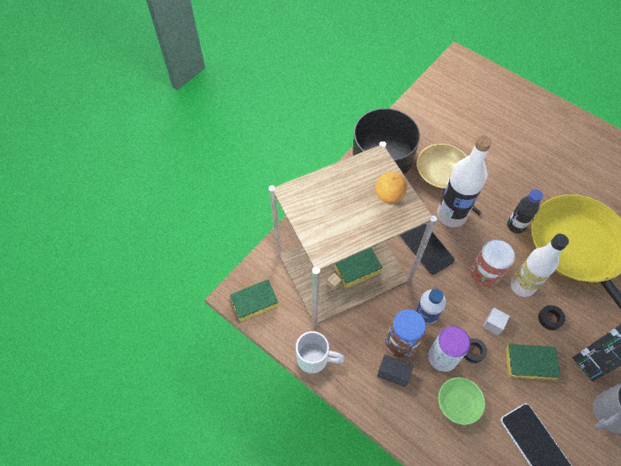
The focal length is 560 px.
Query: Could you estimate how far the bowl at <461, 401> is from the camera?
Result: Looks like 1.20 m.
Query: From where this photo was taken, how far away is the mug at <608, 410>?
Result: Its depth is about 1.13 m.
Query: Depth reading at point <251, 209>?
Result: It's roughly 2.20 m from the lens.
Query: The jar at <405, 333> — depth?
Result: That's 1.15 m.
Query: Which is closer to the camera if you compare point <357, 249> and point <482, 266>?
Result: Point <357, 249> is the nearer one.
Query: Could you estimate how far point <7, 188> is from the camera?
Result: The depth is 2.24 m.
